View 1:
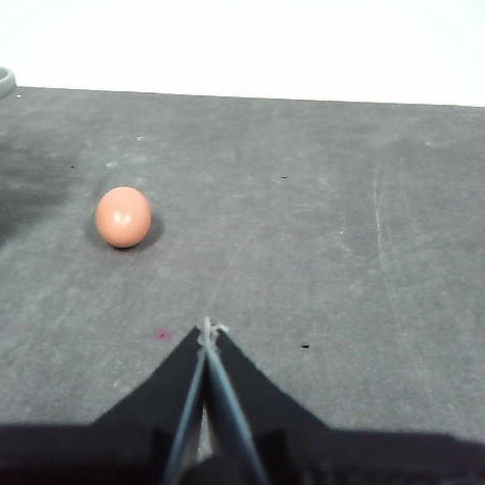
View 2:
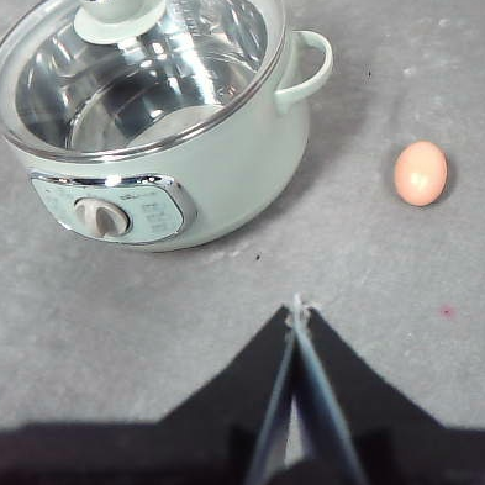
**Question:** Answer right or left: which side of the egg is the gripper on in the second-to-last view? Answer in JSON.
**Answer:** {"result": "right"}

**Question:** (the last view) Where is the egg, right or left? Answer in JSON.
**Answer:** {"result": "right"}

